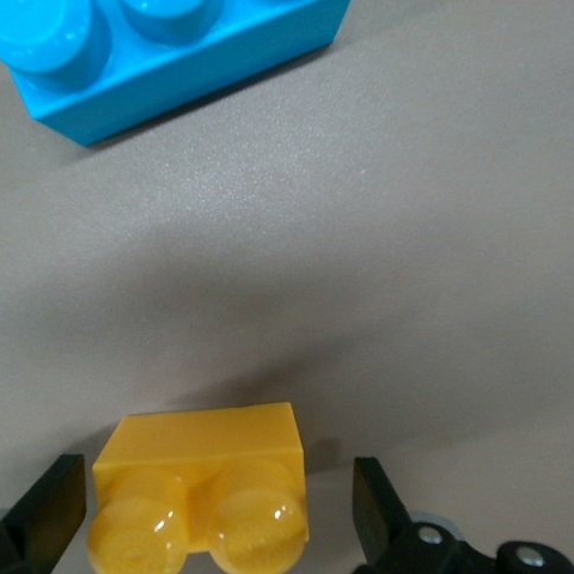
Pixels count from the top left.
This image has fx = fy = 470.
Query: What's the z-distance of the block seen at (199, 490) from the camera? Give it in centimetres. Digits only.
Result: 13.5
